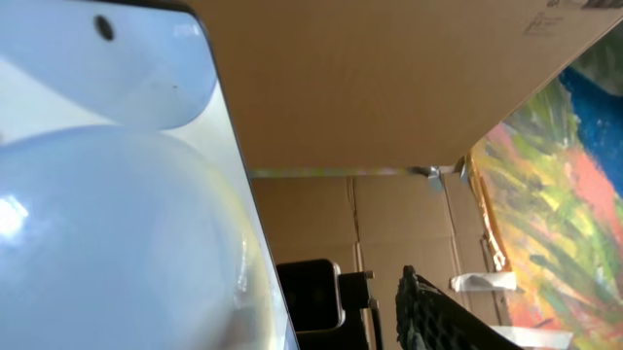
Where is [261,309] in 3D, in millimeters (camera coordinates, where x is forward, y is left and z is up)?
(86, 14, -36)

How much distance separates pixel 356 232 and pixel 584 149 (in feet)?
3.059

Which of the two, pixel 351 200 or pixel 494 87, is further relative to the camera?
pixel 351 200

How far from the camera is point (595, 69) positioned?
1302 millimetres

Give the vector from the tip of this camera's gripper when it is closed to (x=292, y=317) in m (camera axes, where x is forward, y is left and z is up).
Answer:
(0.097, 0.011, -0.053)

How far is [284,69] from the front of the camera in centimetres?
55.3

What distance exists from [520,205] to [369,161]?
563 millimetres

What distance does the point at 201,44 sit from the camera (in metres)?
0.071

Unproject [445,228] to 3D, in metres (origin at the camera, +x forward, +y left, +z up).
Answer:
(1.009, -0.425, -0.171)

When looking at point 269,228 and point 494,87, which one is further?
point 269,228

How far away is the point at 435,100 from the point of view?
2.208ft

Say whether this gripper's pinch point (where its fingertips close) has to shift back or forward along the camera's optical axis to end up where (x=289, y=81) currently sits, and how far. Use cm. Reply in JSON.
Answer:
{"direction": "forward", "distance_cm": 49.0}

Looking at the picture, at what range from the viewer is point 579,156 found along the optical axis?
115.0cm

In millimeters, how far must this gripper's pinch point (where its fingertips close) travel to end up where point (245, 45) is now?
476

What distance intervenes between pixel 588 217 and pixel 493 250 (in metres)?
0.390

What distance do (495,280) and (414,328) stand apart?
3.479 ft

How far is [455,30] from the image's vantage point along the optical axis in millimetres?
499

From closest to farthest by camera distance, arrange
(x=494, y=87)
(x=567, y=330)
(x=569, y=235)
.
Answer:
(x=494, y=87) → (x=567, y=330) → (x=569, y=235)

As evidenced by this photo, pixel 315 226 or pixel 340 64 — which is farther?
pixel 315 226

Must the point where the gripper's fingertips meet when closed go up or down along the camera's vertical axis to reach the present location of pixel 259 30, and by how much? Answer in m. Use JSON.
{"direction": "up", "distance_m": 0.250}

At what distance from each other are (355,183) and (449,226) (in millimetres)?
329

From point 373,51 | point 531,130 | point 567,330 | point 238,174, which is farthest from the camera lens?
point 531,130

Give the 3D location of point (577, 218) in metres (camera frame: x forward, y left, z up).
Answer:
(1.064, -0.901, -0.146)

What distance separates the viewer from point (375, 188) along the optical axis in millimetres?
1037

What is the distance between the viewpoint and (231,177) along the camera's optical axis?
0.253 feet

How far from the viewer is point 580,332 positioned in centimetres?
94.2

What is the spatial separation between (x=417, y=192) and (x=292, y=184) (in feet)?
1.347
